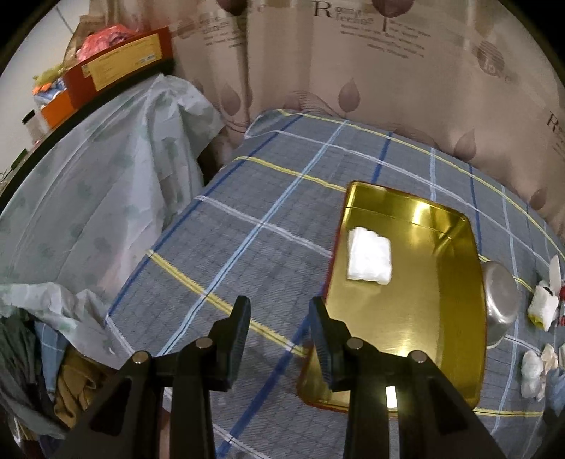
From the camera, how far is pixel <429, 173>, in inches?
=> 12.6 inches.
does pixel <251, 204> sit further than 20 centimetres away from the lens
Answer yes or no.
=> Yes.
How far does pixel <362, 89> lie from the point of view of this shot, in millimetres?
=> 358 millimetres.
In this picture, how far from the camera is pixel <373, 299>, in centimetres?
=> 20.8 centimetres.
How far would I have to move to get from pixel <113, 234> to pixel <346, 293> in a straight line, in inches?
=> 26.3 inches.
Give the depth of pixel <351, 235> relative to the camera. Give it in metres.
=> 0.234 metres.
